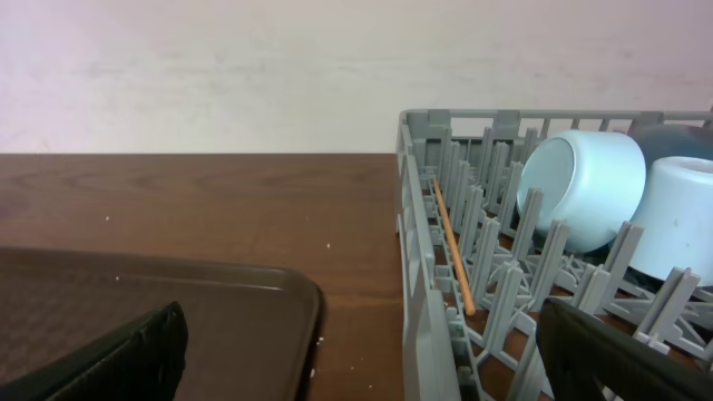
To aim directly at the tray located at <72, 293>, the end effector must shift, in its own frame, down.
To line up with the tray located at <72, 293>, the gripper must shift left.
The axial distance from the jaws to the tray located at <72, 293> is 195 millimeters.
